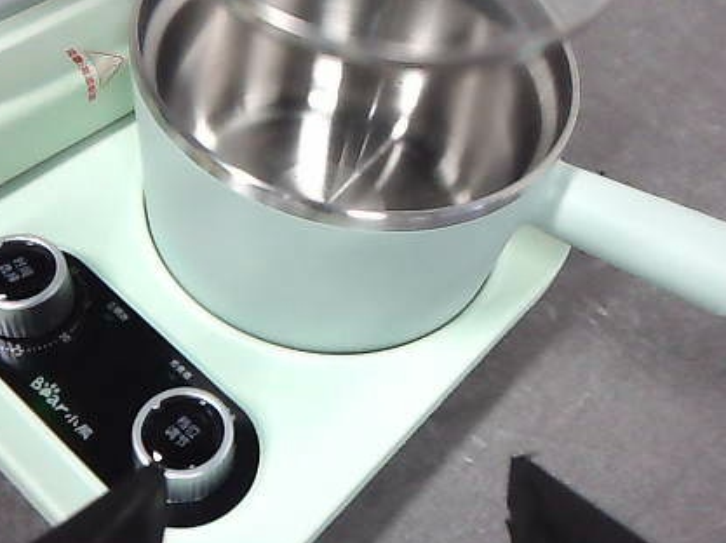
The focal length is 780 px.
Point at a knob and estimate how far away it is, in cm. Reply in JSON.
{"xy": [18, 275], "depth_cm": 27.6}
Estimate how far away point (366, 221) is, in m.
0.235
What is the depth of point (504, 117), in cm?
29.1
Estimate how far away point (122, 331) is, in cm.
28.9
